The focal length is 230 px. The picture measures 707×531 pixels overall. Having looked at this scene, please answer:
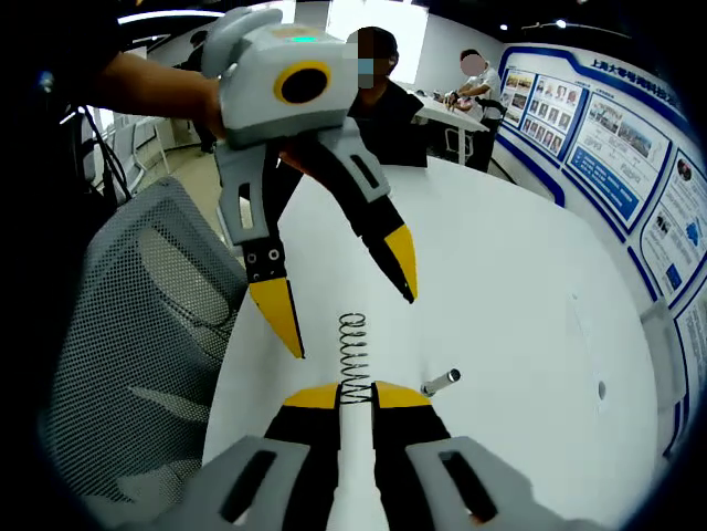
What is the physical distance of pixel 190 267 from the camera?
0.206 metres

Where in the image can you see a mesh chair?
(143, 333)

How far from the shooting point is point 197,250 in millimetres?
210

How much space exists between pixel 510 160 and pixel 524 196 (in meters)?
3.231

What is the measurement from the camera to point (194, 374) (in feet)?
0.644

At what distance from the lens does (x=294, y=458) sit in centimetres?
4.6

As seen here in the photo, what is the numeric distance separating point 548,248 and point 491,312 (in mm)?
331

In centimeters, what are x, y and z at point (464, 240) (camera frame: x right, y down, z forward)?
(18.8, -5.8, 37.8)

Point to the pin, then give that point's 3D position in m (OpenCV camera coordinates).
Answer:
(441, 383), at (0.074, 0.097, 0.180)

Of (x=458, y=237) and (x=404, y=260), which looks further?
(x=458, y=237)

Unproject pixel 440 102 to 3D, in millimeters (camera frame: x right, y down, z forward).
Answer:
(1086, -2252, 2320)

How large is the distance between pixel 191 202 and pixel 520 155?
3849 mm

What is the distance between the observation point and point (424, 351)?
0.242m

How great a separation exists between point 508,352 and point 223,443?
345 millimetres

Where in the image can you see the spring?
(354, 352)

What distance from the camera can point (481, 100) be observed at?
170.2 centimetres

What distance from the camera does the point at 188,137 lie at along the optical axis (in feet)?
7.973

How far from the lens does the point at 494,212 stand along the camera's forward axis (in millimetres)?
470

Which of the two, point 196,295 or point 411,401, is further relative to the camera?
point 196,295

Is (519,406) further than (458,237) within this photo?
No
